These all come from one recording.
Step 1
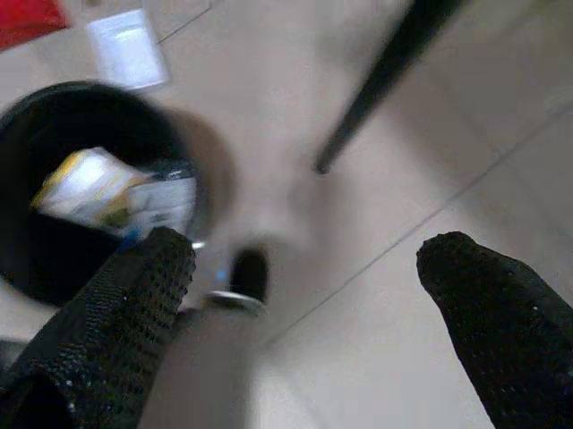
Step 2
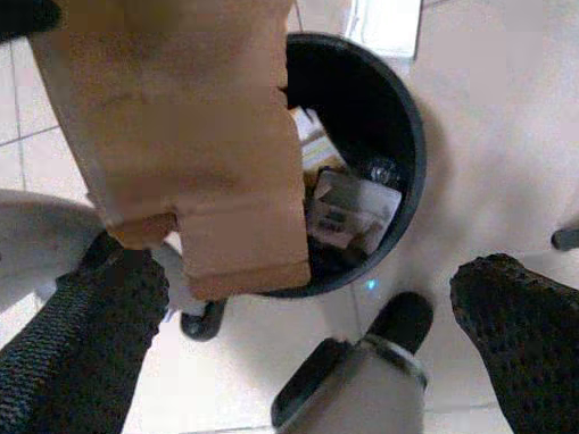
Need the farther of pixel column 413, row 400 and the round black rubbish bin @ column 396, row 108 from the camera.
the round black rubbish bin @ column 396, row 108
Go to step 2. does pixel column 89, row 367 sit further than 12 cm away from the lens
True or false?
false
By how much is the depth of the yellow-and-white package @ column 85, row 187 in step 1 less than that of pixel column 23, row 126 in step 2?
30.2 cm
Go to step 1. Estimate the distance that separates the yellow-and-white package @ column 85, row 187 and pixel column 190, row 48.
30.3 cm
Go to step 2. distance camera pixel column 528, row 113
58.0 cm
